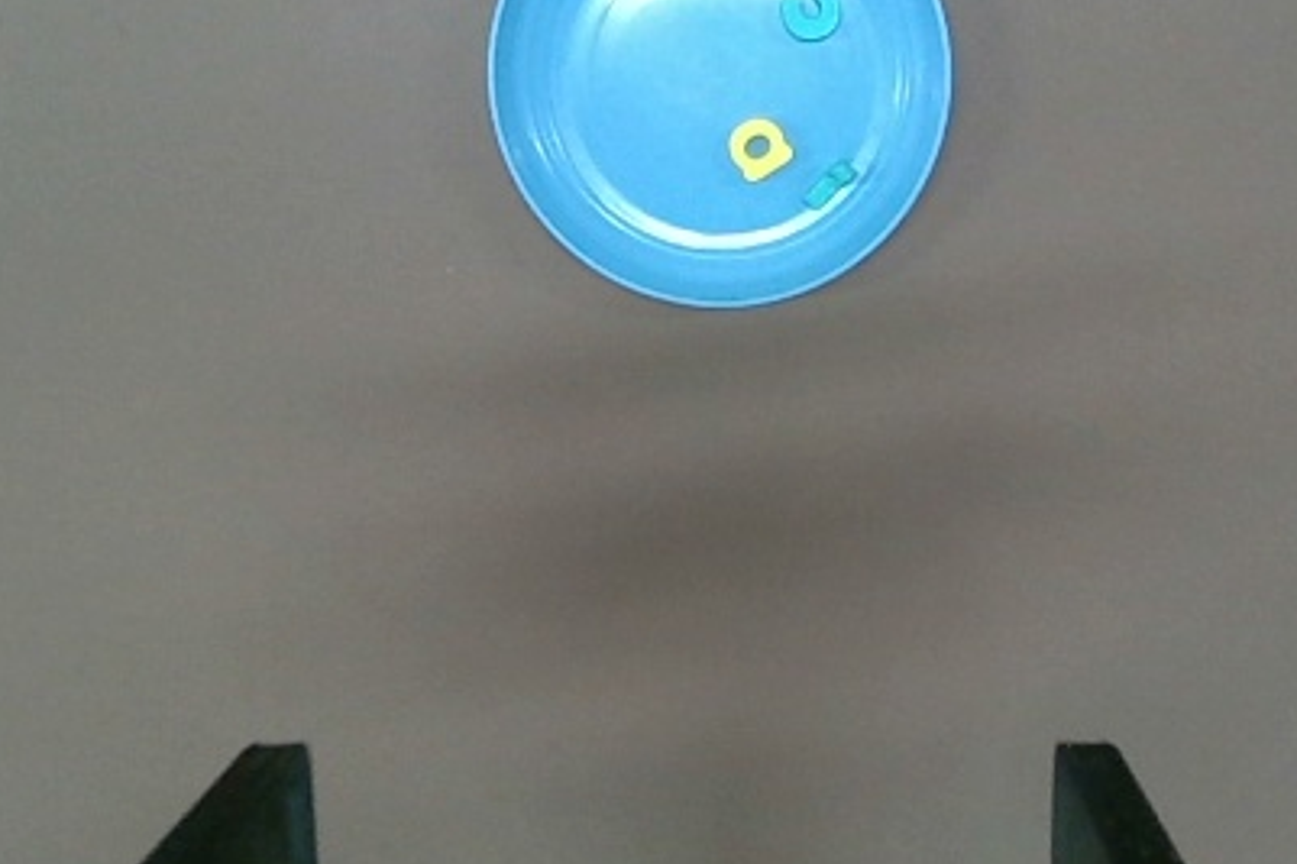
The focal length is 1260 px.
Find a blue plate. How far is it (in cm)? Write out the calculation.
Pixel: (580, 140)
Edge pixels: (490, 72), (952, 72)
Span in pixels = 952 − 490 = 462 px
Real span ≈ 19.8 cm
Distance = focal length × real span / span in pixels = 1260 × 19.8 / 462 = 54.0 cm
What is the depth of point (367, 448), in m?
0.590
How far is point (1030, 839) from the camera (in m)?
0.641
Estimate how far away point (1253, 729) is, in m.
0.631
